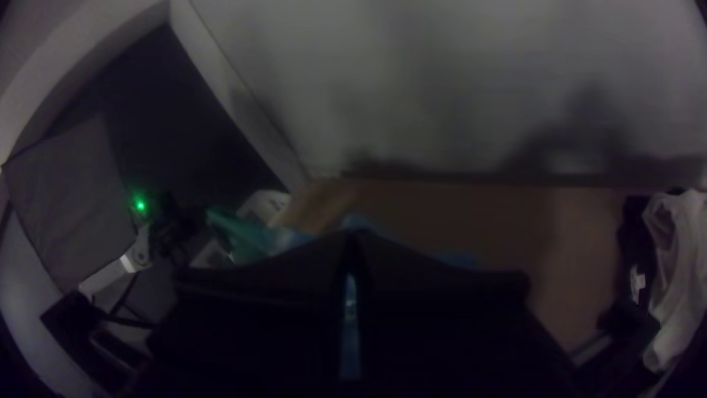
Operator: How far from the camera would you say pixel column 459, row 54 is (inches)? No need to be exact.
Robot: The camera is 17in from pixel column 459, row 54.
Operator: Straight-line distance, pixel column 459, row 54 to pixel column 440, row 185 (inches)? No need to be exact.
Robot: About 12in, straight-line.
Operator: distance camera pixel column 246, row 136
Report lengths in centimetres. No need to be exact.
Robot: Approximately 161cm.
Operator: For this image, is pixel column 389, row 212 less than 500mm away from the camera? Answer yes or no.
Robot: no
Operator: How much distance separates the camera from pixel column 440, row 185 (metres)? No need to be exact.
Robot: It's 0.56m away.
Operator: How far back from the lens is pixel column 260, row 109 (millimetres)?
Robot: The depth is 1188mm.
